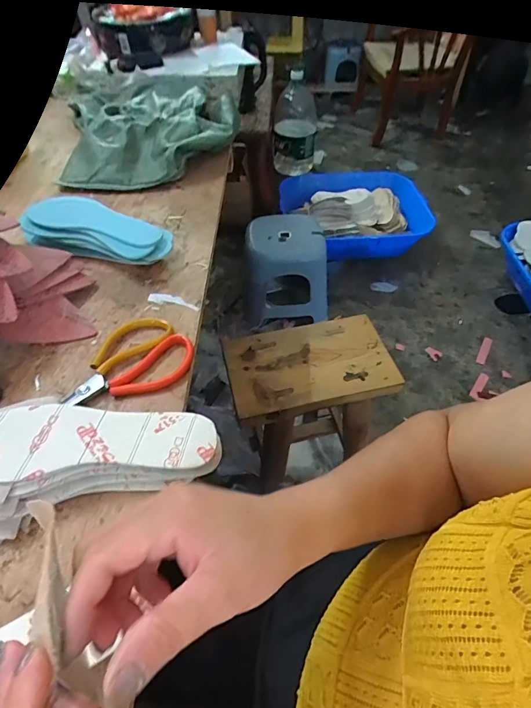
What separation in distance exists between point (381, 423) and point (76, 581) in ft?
3.698

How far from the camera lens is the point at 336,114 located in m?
2.525

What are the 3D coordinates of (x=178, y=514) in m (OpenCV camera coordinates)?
(-0.043, 0.080, 0.199)

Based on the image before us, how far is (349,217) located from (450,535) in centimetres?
160.0

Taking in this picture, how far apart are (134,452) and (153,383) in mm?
103

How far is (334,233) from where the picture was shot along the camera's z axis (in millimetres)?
1577

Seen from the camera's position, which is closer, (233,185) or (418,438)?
(418,438)

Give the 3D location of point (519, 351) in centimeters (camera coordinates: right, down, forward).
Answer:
(89.8, -0.7, 141.7)

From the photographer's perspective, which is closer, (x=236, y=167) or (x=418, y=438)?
(x=418, y=438)

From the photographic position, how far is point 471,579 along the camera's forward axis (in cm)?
19.6

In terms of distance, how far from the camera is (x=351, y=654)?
26.9cm

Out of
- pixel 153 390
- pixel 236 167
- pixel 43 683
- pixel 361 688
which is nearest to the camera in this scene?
pixel 43 683

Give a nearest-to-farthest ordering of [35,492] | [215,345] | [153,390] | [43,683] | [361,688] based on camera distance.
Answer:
[43,683], [361,688], [35,492], [153,390], [215,345]

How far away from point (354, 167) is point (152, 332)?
2.350 m

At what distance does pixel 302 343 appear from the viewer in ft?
2.671

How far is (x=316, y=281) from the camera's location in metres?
1.345

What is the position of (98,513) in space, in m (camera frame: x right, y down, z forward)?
(-0.146, 0.140, 0.350)

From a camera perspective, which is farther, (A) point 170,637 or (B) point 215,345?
(B) point 215,345

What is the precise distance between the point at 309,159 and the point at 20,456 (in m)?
2.170

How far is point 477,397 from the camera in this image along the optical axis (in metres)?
1.254

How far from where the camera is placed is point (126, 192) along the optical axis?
0.715 m

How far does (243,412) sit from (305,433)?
1.132 ft

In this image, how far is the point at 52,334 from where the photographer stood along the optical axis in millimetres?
483
